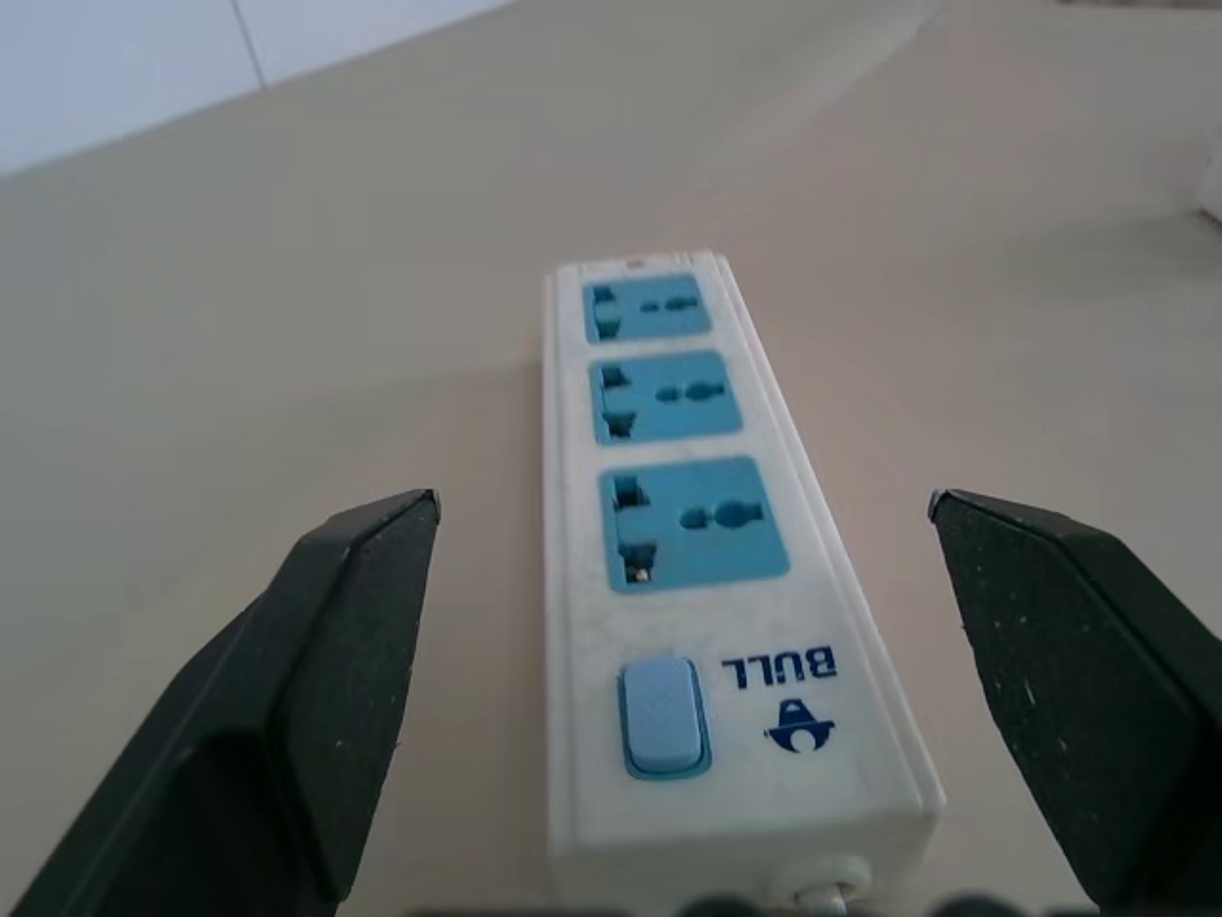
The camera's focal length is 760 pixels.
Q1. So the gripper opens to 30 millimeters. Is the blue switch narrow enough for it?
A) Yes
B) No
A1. A

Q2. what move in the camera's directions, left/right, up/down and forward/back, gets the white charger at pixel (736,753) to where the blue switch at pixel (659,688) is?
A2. 10 millimeters to the left, then 7 millimeters up, then 6 millimeters forward

